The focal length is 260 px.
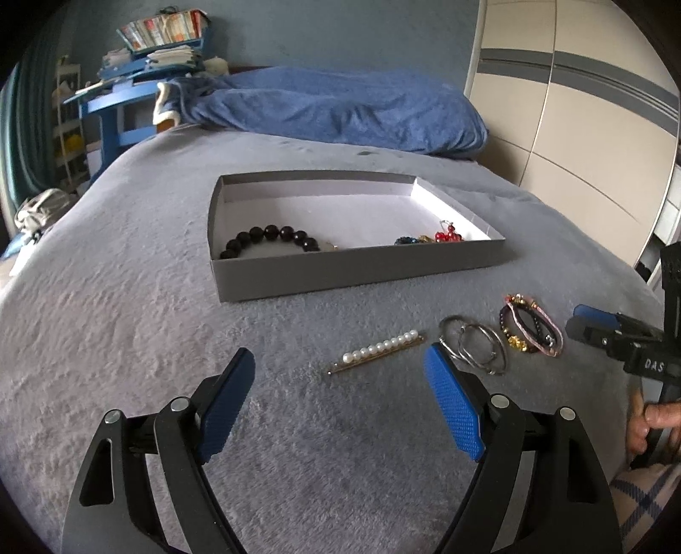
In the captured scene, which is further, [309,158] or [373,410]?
[309,158]

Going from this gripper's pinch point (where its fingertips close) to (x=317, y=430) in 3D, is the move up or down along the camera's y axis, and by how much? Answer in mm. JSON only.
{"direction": "down", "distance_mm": 37}

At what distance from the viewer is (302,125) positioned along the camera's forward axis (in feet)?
2.741

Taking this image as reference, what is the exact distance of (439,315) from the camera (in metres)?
0.191

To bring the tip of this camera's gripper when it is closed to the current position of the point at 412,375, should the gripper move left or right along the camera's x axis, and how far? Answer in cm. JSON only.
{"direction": "right", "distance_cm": 4.3}

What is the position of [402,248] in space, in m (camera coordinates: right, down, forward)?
(0.047, -0.025, 0.193)

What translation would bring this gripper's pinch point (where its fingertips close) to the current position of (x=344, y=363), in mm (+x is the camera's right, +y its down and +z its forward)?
(3, 12, 15)

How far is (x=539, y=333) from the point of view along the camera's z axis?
7.30 inches

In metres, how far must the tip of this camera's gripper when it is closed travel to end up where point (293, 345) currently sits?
0.036

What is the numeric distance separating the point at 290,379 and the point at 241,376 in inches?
1.74

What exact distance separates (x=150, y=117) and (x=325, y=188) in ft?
5.821

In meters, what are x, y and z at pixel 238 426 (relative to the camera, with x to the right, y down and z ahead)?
(-0.050, 0.070, 0.107)

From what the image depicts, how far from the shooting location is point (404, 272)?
21.3 cm

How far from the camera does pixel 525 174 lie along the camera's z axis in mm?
1204

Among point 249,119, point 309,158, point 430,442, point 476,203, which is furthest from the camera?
point 249,119

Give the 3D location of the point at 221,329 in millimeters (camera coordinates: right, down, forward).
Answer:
(-75, 30, 152)

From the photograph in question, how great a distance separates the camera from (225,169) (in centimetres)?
40.8

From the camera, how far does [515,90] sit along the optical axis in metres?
1.075

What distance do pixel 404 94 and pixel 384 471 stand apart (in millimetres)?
1235

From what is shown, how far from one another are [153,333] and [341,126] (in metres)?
0.962

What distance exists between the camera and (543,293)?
0.242 m

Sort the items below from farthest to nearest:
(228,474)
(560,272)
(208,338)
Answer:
(560,272), (208,338), (228,474)

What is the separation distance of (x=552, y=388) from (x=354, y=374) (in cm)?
15.6

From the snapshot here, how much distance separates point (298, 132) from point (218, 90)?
0.396 m

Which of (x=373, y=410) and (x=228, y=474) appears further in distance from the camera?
(x=373, y=410)

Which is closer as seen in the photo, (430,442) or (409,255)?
(430,442)

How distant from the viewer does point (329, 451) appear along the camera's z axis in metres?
0.105
